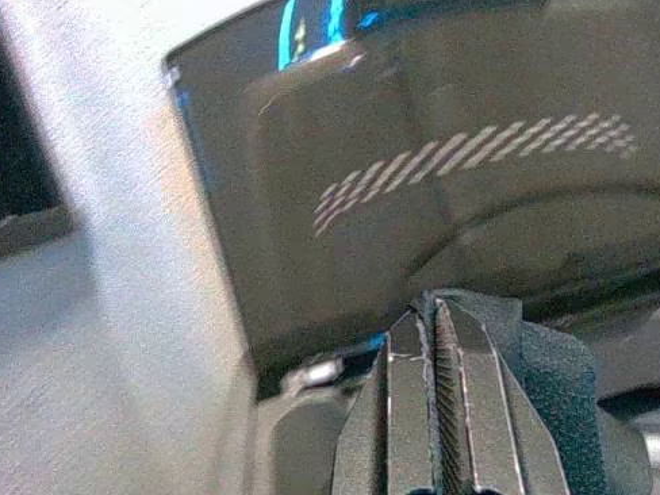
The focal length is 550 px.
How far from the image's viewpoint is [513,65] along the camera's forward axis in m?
0.42

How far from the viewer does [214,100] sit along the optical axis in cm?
40.7

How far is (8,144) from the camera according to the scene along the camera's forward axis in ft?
1.55

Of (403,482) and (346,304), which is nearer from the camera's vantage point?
(403,482)

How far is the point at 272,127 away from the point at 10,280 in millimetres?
216

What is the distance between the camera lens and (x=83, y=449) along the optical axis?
1.442 ft

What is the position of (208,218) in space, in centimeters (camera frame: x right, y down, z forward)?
(-9.0, -2.2, 42.0)

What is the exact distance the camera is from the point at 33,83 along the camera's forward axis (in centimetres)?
51.9

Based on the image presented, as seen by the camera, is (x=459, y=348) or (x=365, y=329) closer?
(x=459, y=348)

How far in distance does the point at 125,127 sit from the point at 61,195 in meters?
0.09

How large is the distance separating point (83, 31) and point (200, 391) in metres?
0.37

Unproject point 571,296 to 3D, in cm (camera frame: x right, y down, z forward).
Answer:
(20.0, 4.1, 44.0)

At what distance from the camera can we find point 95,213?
54.9 cm

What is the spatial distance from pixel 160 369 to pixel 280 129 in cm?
31.0

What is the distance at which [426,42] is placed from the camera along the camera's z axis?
413 millimetres

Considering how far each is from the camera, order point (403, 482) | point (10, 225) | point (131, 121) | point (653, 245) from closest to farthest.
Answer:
point (403, 482) → point (10, 225) → point (653, 245) → point (131, 121)

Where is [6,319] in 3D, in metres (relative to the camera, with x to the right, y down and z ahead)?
(-0.220, 0.049, 0.384)

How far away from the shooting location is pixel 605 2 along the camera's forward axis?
425mm

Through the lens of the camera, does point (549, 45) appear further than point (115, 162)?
No

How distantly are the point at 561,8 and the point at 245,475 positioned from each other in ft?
1.34

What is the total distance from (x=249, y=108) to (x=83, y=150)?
0.22 metres

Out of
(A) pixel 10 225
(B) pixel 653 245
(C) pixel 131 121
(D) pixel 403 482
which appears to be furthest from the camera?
(C) pixel 131 121

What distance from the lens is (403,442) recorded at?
7.3cm
